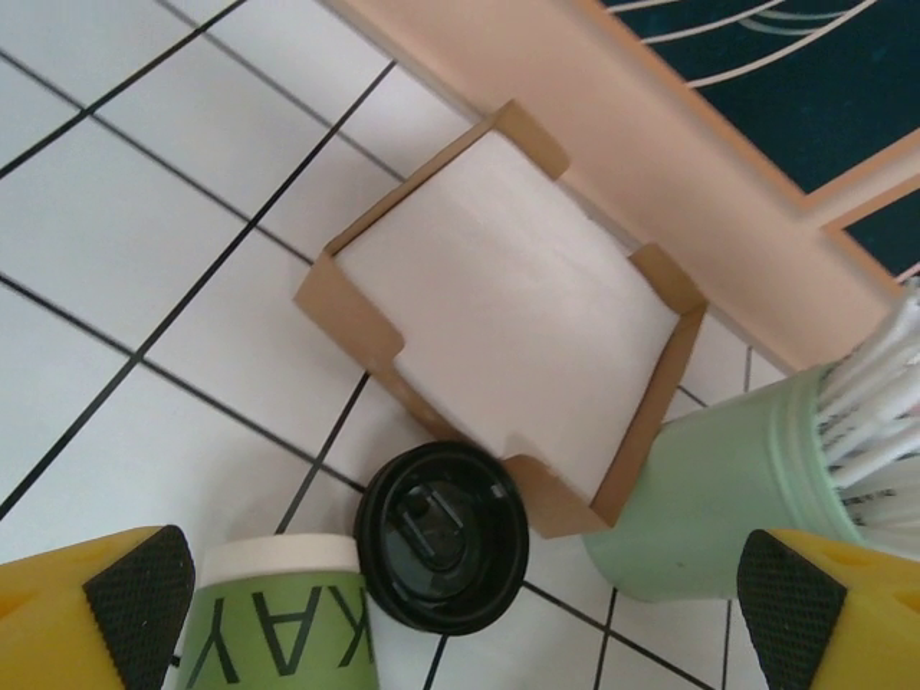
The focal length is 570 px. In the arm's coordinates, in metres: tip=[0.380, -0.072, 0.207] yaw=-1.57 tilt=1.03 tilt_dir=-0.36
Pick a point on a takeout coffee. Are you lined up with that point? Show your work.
Takeout coffee: at (443, 538)
Spot straight below the gripper: (267, 595)
Gap right in the picture ≈ 0.094 m
Gap up in the picture ≈ 0.032 m
Picture right, in the arm's axes = (cos(yaw), sin(yaw)) = (cos(-1.57), sin(-1.57)) = (0.001, -1.000)
Picture up, in the arm's axes = (-sin(yaw), cos(yaw)) = (1.000, 0.001)
Move = gap right × picture right + gap up × picture up = 0.094 × (0.001, -1.000) + 0.032 × (1.000, 0.001) = (0.032, -0.094) m
Target = tip + move = (0.380, -0.072) + (0.032, -0.094) = (0.412, -0.166) m
Length of the move = √(0.032² + (-0.094)²) = 0.099 m
Lined up (within 0.02 m)? 0.099 ≥ 0.02, so no
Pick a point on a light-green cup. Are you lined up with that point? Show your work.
Light-green cup: at (281, 617)
Spot straight below the gripper: (267, 595)
Gap right in the picture ≈ 0.005 m
Gap up in the picture ≈ -0.007 m
Picture right, in the arm's axes = (cos(yaw), sin(yaw)) = (cos(-1.57), sin(-1.57)) = (0.001, -1.000)
Picture up, in the arm's axes = (-sin(yaw), cos(yaw)) = (1.000, 0.001)
Move = gap right × picture right + gap up × picture up = 0.005 × (0.001, -1.000) + (-0.007) × (1.000, 0.001) = (-0.007, -0.005) m
Target = tip + move = (0.380, -0.072) + (-0.007, -0.005) = (0.373, -0.077) m
Length of the move = √((-0.007)² + (-0.005)²) = 0.009 m
Lined up (within 0.02 m)? 0.009 < 0.02, so yes
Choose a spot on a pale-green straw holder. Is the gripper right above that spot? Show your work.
Pale-green straw holder: at (719, 489)
Spot straight below the gripper: (267, 595)
Gap right in the picture ≈ 0.197 m
Gap up in the picture ≈ 0.051 m
Picture right, in the arm's axes = (cos(yaw), sin(yaw)) = (cos(-1.57), sin(-1.57)) = (0.001, -1.000)
Picture up, in the arm's axes = (-sin(yaw), cos(yaw)) = (1.000, 0.001)
Move = gap right × picture right + gap up × picture up = 0.197 × (0.001, -1.000) + 0.051 × (1.000, 0.001) = (0.051, -0.197) m
Target = tip + move = (0.380, -0.072) + (0.051, -0.197) = (0.431, -0.269) m
Length of the move = √(0.051² + (-0.197)²) = 0.203 m
Lined up (within 0.02 m)? 0.203 ≥ 0.02, so no
